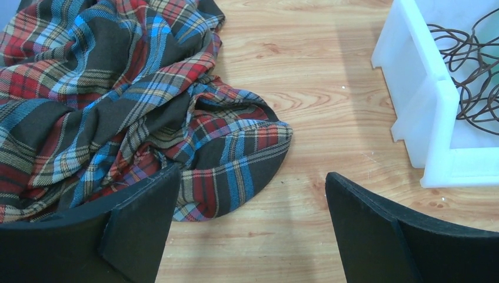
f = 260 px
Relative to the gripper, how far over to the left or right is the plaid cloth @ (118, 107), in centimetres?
9.9 centimetres left

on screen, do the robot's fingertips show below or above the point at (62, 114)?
Below

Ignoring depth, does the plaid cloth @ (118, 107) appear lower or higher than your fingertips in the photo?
Higher

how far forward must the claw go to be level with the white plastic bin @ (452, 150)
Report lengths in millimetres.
About 29 millimetres

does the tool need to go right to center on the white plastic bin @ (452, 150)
Yes

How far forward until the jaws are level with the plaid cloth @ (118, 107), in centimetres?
About 5.5 centimetres

